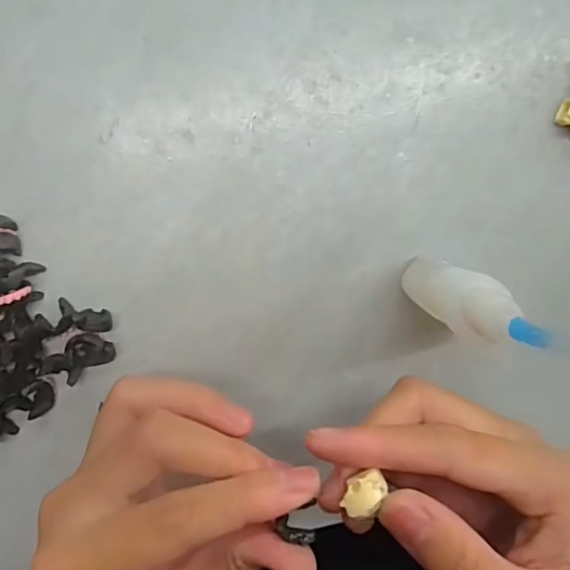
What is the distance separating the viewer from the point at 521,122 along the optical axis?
0.773 feet

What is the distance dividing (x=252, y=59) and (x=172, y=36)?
3.4cm

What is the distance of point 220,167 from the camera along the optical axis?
0.764 feet

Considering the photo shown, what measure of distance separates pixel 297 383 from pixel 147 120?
0.129 metres

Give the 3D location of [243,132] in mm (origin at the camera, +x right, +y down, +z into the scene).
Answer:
(-18, -66, 230)

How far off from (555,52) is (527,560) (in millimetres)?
197

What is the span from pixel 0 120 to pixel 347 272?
0.520 feet

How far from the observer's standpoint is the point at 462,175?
23.9cm

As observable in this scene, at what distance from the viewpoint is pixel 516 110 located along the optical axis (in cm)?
23.4

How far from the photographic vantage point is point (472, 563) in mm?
173

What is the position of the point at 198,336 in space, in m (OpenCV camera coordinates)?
(-0.037, 0.021, 0.244)

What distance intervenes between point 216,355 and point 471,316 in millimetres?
110

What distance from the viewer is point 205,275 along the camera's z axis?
0.241 meters

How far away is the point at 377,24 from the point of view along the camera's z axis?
0.225m

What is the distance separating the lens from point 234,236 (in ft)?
0.782

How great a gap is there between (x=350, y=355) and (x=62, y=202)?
139 millimetres

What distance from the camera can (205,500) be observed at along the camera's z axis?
0.177 m

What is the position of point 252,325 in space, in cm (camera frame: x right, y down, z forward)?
(-1.4, 1.6, 24.5)
